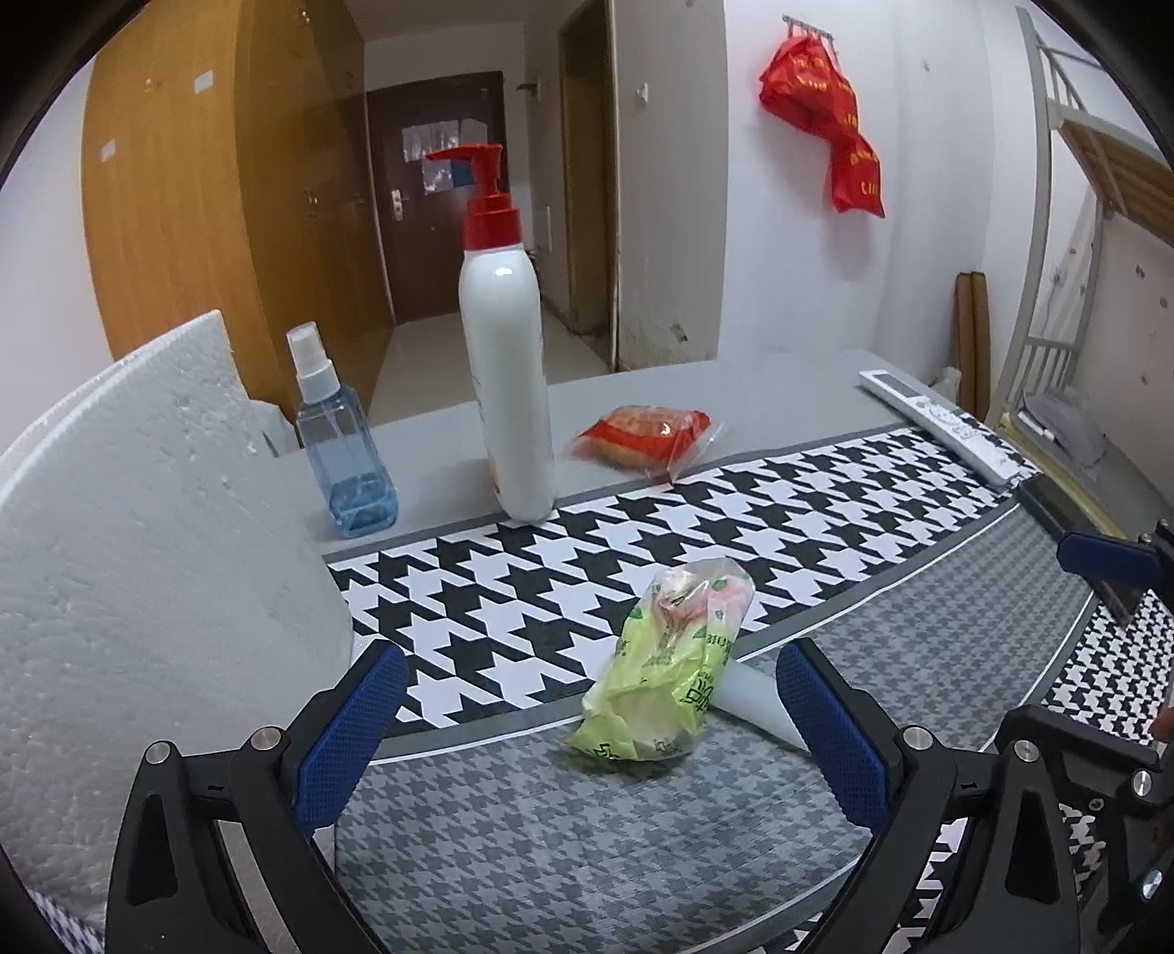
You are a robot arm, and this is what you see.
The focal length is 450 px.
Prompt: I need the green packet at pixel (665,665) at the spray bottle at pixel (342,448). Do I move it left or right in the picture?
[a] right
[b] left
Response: b

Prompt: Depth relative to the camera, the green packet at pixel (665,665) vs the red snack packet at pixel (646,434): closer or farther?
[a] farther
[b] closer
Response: b

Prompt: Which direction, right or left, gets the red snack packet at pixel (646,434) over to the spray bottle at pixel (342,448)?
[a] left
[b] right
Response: a

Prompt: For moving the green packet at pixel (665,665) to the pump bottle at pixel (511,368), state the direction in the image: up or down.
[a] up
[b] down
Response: a

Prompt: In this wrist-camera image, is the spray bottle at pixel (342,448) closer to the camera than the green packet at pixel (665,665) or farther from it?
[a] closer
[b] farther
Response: b

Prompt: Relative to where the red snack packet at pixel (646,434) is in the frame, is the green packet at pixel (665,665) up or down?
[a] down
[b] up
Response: a

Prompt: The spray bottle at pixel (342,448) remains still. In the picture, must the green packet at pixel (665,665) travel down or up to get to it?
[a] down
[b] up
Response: b

